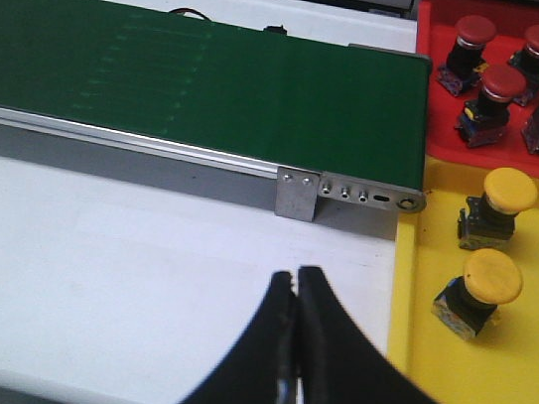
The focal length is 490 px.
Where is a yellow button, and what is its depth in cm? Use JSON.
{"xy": [492, 279], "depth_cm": 31.8}
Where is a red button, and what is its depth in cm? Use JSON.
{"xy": [475, 29], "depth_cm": 46.8}
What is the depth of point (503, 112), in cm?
45.0
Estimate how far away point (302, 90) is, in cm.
41.8
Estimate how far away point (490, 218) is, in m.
0.382
